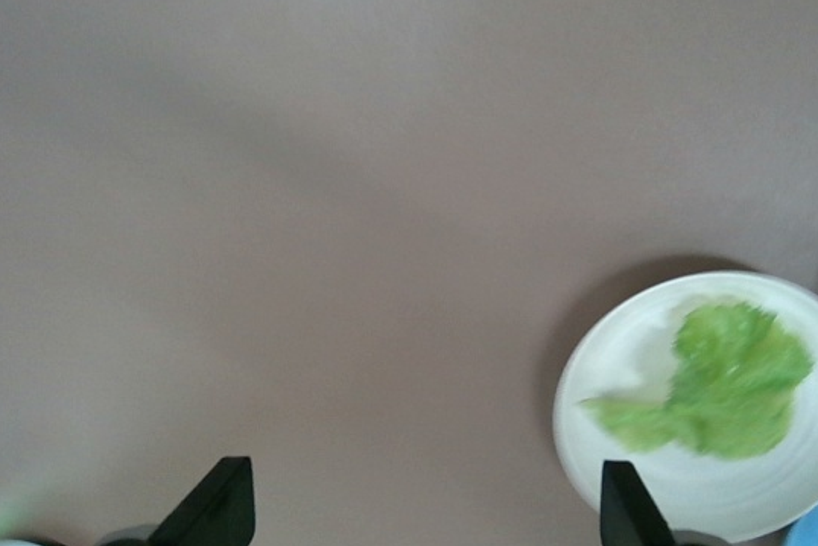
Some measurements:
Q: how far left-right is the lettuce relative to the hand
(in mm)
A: Relative to the jaws, the side-to-side position of the lettuce is 208 millimeters to the right.
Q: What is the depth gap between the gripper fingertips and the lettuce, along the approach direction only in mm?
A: In the pointing direction, the distance still to close between the jaws and the lettuce is 273 millimeters.
